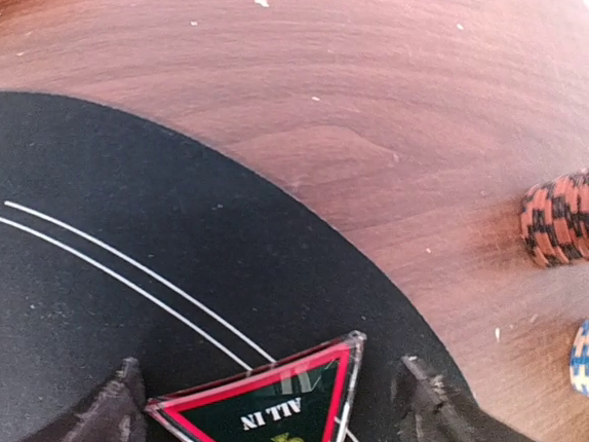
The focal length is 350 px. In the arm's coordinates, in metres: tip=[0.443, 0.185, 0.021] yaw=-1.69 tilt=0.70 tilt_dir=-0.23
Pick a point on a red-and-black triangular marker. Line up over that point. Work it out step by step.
Red-and-black triangular marker: pixel (291, 403)
Spot straight below the gripper: (271, 384)
Offset right in the picture ~ 0.007 m
Offset up in the picture ~ -0.006 m
Picture right, in the arm's axes = (cos(yaw), sin(yaw)) = (cos(-1.69), sin(-1.69)) = (-0.119, -0.993)
Picture up, in the arm's axes = (-sin(yaw), cos(yaw)) = (0.993, -0.119)
Move = offset right * picture right + offset up * picture up = 0.007 * (-0.119, -0.993) + (-0.006) * (0.993, -0.119) = (-0.007, -0.006) m
New position = tip + move = (0.443, 0.185) + (-0.007, -0.006) = (0.436, 0.179) m
Length of the move = sqrt((-0.007)**2 + (-0.006)**2) = 0.009 m
Already lined up (within 0.02 m)? 0.009 < 0.02, so yes
